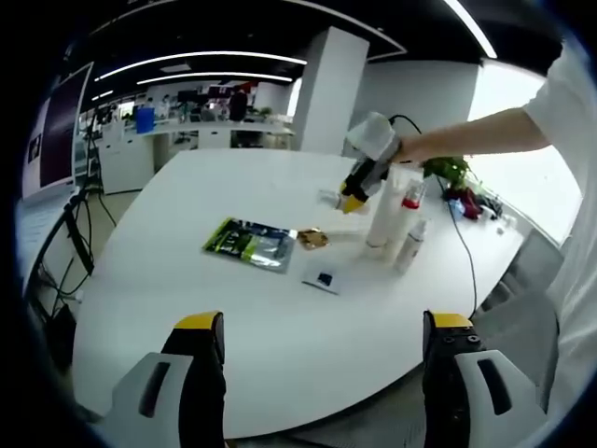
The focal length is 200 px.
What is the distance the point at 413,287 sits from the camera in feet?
1.097

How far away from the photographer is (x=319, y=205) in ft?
1.774

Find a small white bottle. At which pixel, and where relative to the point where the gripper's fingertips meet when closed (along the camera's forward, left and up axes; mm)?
(411, 246), offset (202, -172, 20)

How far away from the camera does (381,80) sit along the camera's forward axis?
8.223 feet

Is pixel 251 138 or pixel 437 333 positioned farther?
pixel 251 138

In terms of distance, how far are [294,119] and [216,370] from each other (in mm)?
3226

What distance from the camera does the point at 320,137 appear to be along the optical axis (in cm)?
267.9

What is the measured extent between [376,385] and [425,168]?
101.8cm

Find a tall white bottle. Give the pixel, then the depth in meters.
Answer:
(385, 216), 0.329 meters

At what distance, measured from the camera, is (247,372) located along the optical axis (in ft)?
0.537

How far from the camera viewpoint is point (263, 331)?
21.5 centimetres

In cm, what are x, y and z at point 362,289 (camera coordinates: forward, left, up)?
(31.0, -7.4, -9.9)

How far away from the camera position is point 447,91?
1676 millimetres

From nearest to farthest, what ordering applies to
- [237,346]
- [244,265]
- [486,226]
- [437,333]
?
[437,333]
[237,346]
[244,265]
[486,226]

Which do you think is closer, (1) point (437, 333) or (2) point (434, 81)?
(1) point (437, 333)

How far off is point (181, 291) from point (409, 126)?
304.3 centimetres

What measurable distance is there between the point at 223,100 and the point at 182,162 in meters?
4.247

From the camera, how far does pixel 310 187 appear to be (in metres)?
0.650

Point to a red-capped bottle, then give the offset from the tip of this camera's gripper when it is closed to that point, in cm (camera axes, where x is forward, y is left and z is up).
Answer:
(411, 202), offset (21.3, -17.9, 10.2)

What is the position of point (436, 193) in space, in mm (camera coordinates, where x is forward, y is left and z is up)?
(947, -661, 201)
